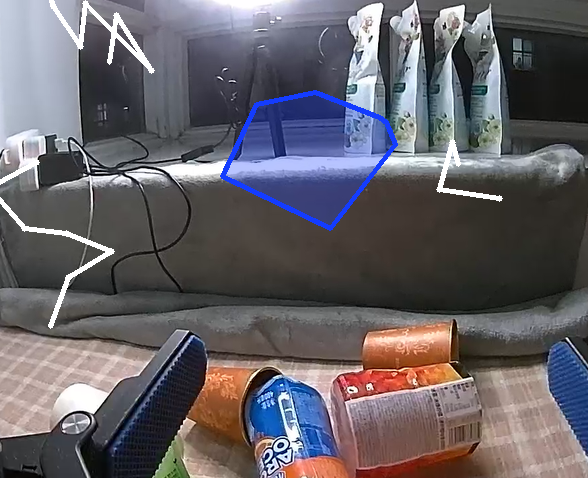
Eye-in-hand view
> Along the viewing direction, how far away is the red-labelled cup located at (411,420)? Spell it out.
Twenty-five centimetres.
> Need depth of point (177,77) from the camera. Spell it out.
One hundred twenty-two centimetres.
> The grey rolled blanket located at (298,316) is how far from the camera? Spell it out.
Forty-five centimetres.
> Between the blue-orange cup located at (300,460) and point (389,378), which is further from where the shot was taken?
Point (389,378).
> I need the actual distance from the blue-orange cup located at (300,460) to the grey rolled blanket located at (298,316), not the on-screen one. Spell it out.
Twenty-two centimetres.
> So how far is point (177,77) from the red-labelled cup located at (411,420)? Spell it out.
One hundred twenty-four centimetres.
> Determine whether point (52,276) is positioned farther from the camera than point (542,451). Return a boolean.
True
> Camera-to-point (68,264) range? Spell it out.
Fifty-five centimetres.
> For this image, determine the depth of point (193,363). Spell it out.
Eleven centimetres.
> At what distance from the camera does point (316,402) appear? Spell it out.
Thirty centimetres.
